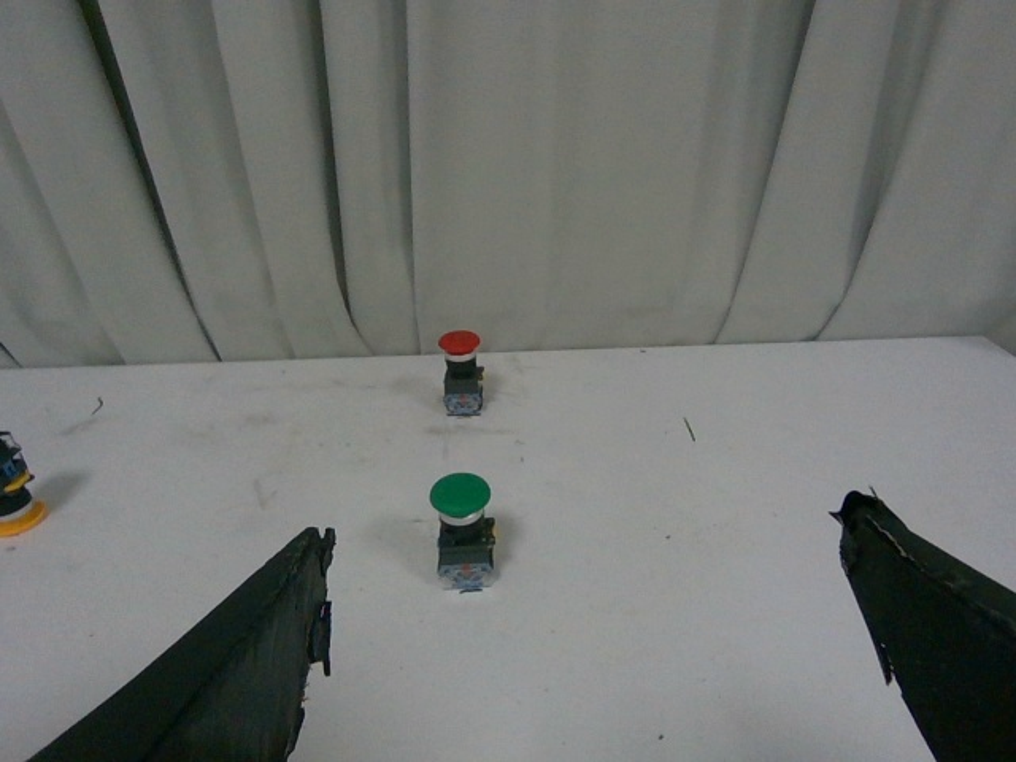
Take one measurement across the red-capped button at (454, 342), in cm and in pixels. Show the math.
True size: about 3.7 cm
Edge pixels: (438, 342), (478, 342)
Size in pixels = 478 - 438 = 40 px
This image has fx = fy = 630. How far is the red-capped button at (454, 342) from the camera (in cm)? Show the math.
Distance = focal length * true size / size in pixels = 630 * 3.7 / 40 = 58.3 cm
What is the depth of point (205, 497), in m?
0.52
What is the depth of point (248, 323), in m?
0.69
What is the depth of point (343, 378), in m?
0.68
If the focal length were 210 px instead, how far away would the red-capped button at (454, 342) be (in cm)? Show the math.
Distance = focal length * true size / size in pixels = 210 * 3.7 / 40 = 19.4 cm
